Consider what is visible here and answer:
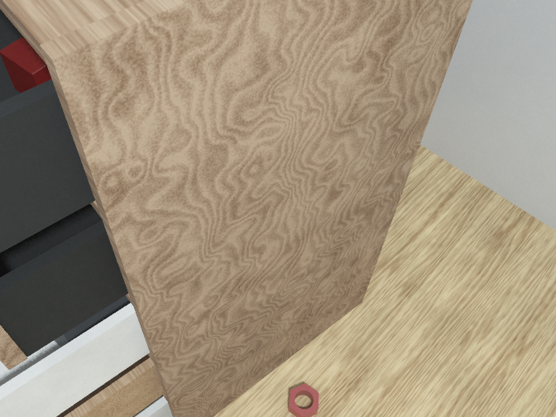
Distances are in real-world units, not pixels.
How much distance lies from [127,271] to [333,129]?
0.156 meters

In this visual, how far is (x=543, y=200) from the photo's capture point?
31.57 inches

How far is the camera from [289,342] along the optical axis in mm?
650

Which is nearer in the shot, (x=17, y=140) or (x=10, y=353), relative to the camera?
(x=17, y=140)

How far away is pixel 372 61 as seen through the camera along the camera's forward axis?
1.153ft

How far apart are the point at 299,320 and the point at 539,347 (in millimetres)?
314

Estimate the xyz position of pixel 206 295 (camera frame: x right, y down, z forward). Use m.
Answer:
(-0.052, 0.063, 0.422)

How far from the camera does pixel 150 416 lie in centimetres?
56.9

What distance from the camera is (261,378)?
67.7 centimetres

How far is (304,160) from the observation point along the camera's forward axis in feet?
1.244

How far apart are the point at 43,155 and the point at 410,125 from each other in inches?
11.44

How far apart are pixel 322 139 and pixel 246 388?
385 millimetres

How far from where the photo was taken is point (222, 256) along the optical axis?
39.7 cm

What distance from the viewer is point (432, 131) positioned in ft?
2.841

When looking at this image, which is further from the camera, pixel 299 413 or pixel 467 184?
pixel 467 184

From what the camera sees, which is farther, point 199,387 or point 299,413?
point 299,413

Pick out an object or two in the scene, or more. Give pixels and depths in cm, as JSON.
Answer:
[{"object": "nut", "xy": [308, 393], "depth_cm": 66.2}]

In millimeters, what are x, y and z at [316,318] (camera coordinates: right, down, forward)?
(43, 122, 654)
